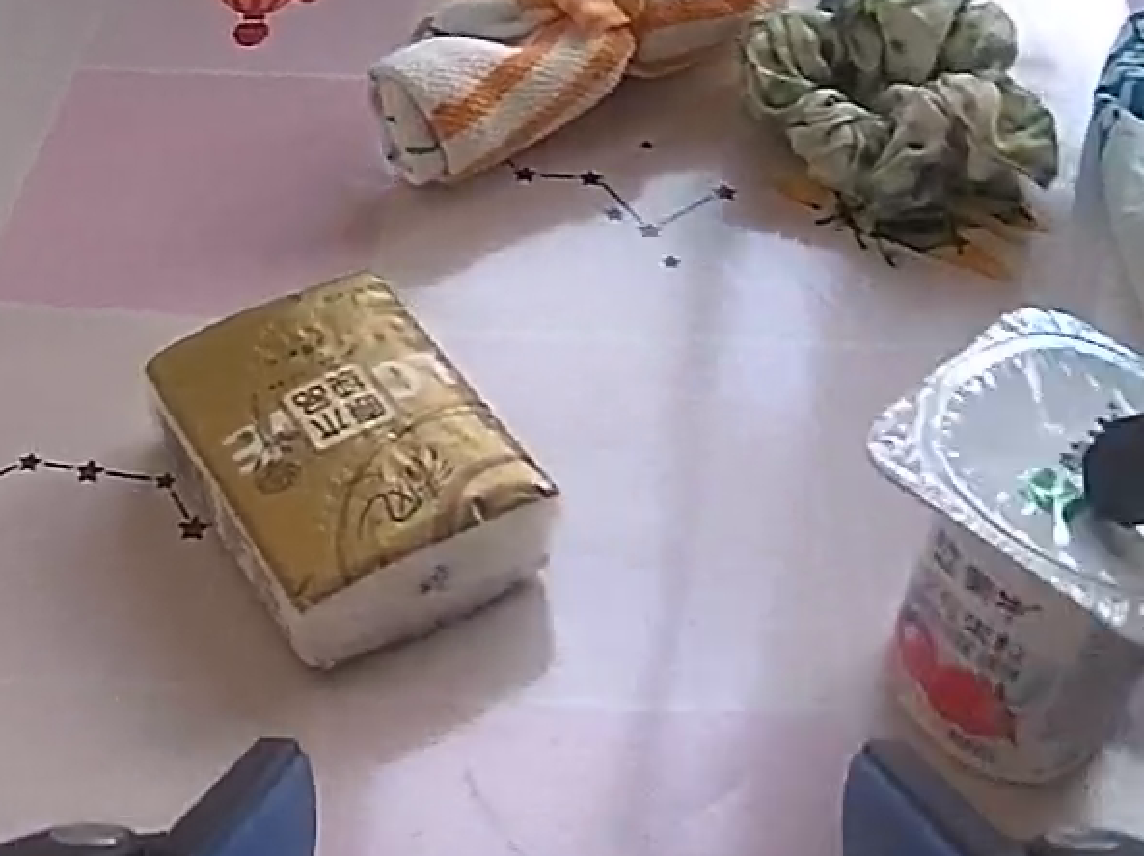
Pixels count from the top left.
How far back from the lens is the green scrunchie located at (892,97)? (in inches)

It's 14.6 inches away.

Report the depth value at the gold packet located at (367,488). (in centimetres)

The gold packet located at (367,488) sits about 26.5 centimetres away.

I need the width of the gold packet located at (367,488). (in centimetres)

Just about 5.7 centimetres.

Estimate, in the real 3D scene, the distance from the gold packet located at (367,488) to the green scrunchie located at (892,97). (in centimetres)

Looks like 19.1 centimetres.

